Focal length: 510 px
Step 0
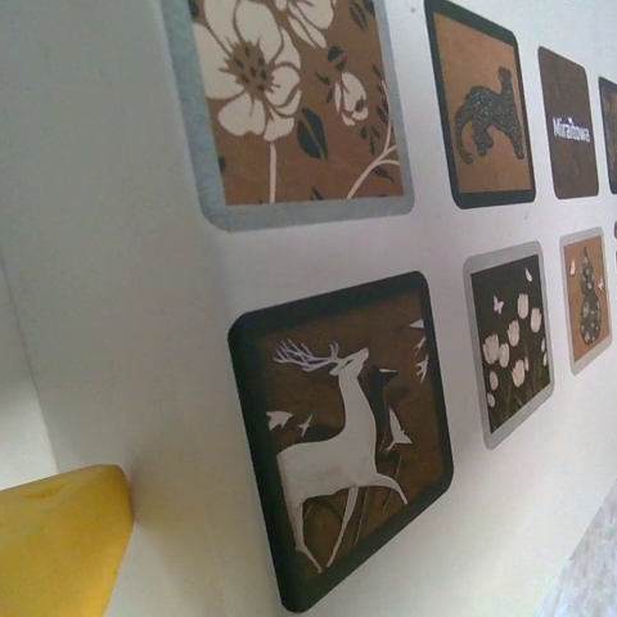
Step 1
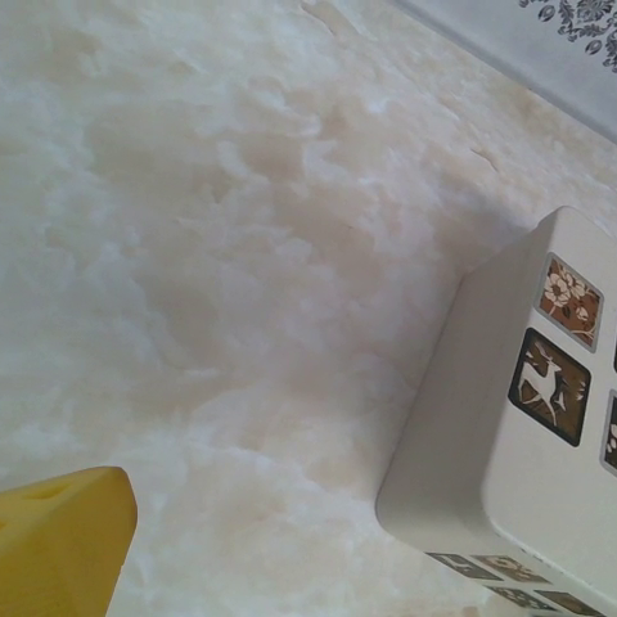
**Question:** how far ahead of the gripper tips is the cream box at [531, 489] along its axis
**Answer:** 7.0 centimetres.

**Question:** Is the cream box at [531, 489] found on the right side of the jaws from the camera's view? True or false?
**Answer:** True.

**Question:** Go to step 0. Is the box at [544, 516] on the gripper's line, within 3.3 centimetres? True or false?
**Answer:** False.

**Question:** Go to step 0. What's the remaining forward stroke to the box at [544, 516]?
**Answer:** 2.5 centimetres.

